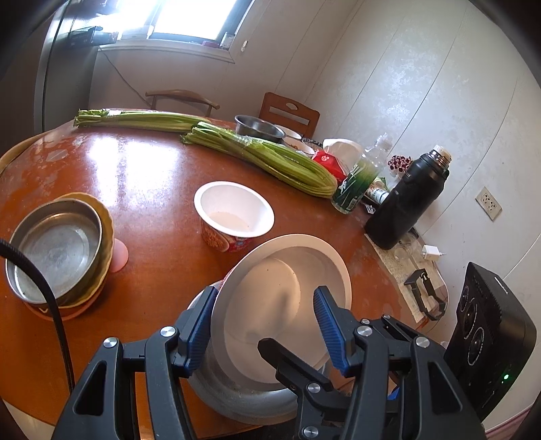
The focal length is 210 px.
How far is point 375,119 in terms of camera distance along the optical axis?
0.87m

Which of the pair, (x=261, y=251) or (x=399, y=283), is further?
(x=399, y=283)

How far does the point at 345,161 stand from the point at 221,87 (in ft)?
3.49

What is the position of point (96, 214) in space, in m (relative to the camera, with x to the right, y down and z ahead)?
(-0.187, -0.024, 0.168)

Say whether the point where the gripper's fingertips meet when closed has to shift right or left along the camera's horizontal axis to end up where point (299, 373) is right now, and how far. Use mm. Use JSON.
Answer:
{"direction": "right", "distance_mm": 18}

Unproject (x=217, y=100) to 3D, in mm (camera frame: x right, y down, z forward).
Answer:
(-335, -899, 1131)

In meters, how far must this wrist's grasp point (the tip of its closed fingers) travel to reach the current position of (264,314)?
0.04

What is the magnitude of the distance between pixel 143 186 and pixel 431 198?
1.901 ft

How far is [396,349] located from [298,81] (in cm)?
164.0

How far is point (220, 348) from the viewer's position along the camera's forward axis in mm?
102

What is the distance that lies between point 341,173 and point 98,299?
0.57m

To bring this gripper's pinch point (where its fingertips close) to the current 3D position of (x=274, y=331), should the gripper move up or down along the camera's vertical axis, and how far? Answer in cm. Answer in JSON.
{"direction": "down", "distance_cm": 4.4}

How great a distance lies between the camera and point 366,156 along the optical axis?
41.8 cm

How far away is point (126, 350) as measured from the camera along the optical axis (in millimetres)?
63

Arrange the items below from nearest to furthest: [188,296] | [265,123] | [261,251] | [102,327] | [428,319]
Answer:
1. [261,251]
2. [102,327]
3. [188,296]
4. [428,319]
5. [265,123]

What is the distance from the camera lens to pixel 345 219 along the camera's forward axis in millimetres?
492

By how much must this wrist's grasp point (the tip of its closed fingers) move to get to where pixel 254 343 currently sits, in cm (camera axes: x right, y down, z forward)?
(-1.0, 4.6, 1.1)

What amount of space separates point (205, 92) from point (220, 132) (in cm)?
94.7

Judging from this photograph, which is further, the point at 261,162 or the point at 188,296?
the point at 261,162

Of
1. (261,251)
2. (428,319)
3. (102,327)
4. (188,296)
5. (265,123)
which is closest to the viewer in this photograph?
(261,251)

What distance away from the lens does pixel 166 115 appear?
430 mm

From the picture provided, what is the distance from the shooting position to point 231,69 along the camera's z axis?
0.99m

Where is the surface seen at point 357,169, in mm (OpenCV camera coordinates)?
(210, -158, 441)

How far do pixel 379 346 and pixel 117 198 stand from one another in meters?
0.35

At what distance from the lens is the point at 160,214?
10.71 inches

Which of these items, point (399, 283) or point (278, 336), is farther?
point (399, 283)

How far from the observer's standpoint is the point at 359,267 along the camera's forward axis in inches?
14.88
